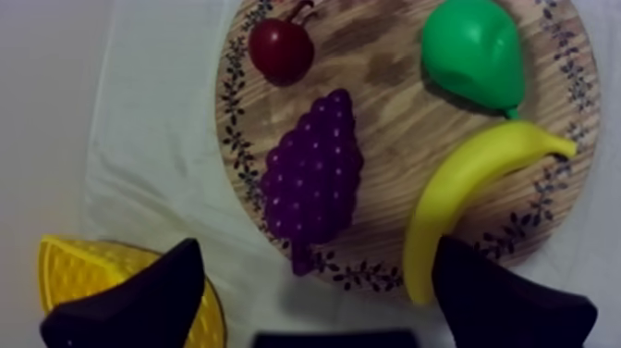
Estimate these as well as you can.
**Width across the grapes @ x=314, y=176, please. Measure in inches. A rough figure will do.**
3 in or so.

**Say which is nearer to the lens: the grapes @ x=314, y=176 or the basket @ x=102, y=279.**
I'd say the grapes.

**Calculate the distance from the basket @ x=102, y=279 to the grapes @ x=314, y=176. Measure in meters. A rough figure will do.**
They're about 0.37 m apart.

